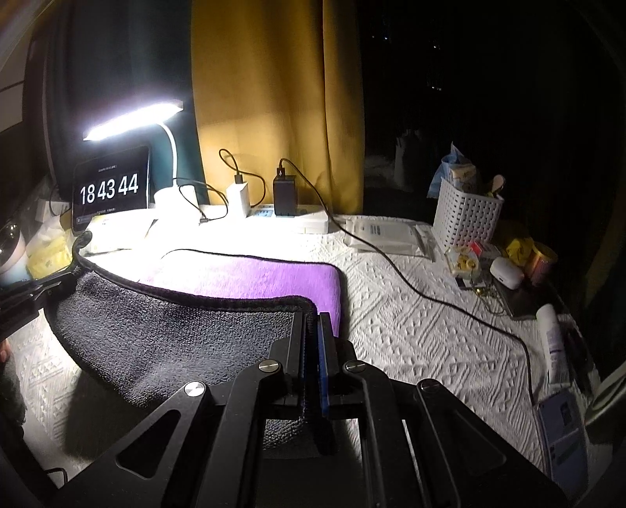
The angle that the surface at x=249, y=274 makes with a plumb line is 88°.
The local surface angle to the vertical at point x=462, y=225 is 1°.
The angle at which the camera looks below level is 35°.
